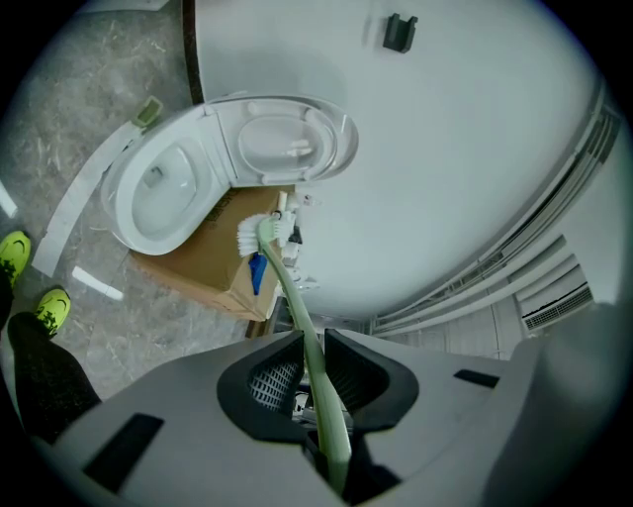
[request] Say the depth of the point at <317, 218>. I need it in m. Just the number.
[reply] 1.094
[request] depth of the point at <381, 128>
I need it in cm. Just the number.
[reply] 54.9
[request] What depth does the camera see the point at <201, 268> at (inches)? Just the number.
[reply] 18.3
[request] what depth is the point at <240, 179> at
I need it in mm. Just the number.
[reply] 635
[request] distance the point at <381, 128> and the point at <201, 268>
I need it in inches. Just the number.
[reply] 38.3
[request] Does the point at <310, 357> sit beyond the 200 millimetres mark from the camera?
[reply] No
